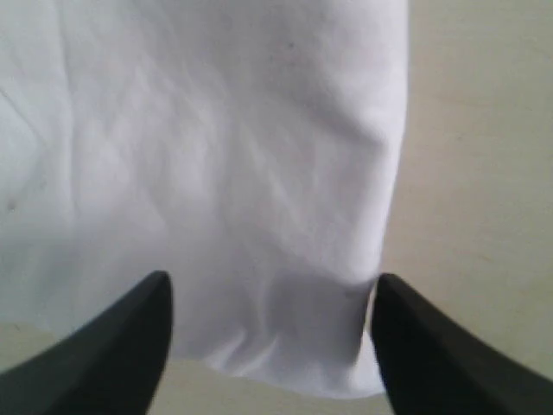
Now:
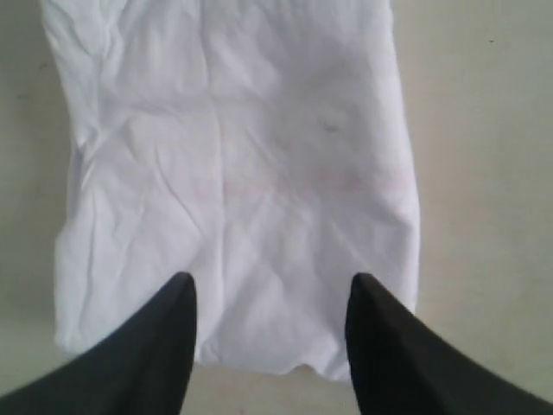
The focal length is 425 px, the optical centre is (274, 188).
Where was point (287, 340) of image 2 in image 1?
hidden
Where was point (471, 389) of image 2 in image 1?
on the gripper
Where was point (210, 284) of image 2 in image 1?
[55, 218]
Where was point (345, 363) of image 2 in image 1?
[254, 357]
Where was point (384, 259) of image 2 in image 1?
[328, 202]
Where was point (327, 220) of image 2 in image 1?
[239, 125]
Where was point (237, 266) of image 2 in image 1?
[97, 193]
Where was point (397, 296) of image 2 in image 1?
[346, 267]
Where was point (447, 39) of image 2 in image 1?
out of view
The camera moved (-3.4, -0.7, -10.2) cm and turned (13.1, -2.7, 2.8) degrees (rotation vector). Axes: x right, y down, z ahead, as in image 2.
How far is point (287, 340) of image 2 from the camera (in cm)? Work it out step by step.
Match in image 1: hidden, so can't triangulate
Depth by eye ~ 23.8 cm
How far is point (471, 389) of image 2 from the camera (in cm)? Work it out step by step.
Match in image 1: it moves with the camera, so can't triangulate
Depth by eye ~ 6.6 cm
